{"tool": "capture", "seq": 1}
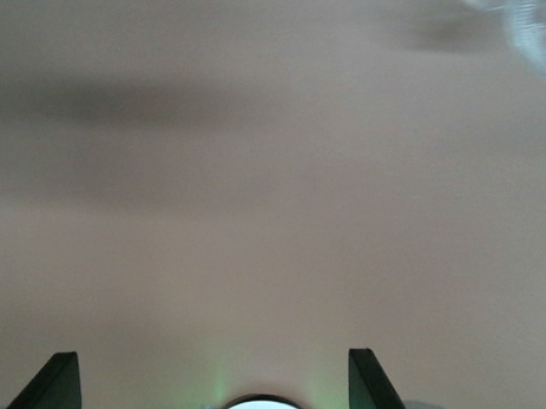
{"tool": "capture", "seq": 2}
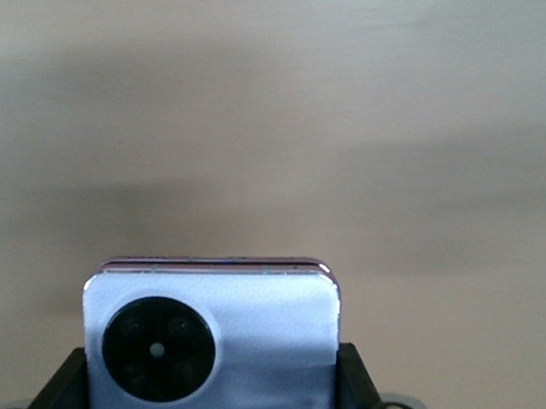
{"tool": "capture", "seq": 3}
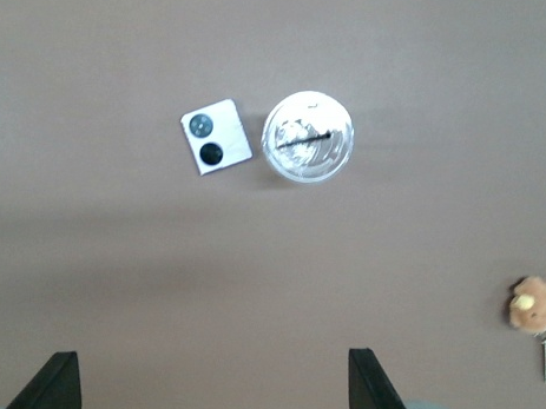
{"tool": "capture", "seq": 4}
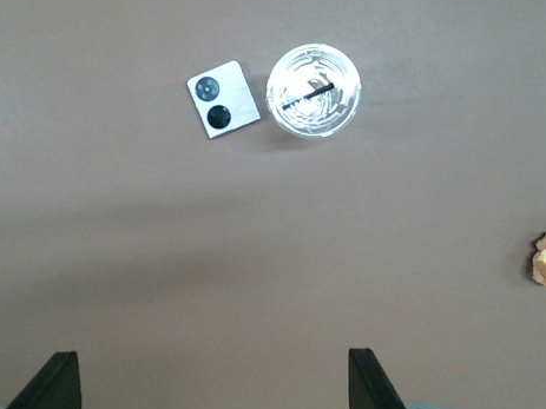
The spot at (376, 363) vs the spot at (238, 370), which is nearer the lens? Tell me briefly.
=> The spot at (376, 363) is nearer.
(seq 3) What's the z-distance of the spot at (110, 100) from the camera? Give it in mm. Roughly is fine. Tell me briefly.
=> About 604 mm from the camera.
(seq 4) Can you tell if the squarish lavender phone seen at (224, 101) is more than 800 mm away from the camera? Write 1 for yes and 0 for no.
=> 0
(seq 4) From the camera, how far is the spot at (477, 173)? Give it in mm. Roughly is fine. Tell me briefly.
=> Roughly 644 mm from the viewpoint.
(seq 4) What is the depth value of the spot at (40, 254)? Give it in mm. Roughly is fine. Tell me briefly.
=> Its depth is about 644 mm.
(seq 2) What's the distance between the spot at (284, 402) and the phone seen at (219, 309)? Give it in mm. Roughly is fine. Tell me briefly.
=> Approximately 35 mm.
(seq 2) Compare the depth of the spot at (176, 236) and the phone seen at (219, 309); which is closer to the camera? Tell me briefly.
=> It looks like the phone seen at (219, 309) is nearer.
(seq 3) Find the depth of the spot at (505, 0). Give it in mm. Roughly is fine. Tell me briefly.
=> About 627 mm from the camera.
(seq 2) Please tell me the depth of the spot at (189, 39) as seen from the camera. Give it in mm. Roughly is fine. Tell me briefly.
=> It's about 257 mm away.
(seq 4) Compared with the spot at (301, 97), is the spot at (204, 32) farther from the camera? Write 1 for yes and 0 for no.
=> 1
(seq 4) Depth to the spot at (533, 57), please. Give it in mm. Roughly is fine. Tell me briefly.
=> Around 619 mm.
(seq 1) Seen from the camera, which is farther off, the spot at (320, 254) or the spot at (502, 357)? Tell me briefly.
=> Looks like the spot at (502, 357).
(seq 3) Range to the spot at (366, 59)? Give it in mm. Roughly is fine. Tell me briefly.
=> That's 624 mm.
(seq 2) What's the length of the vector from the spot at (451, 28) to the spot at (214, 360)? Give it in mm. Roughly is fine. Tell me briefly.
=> About 229 mm, straight-line.
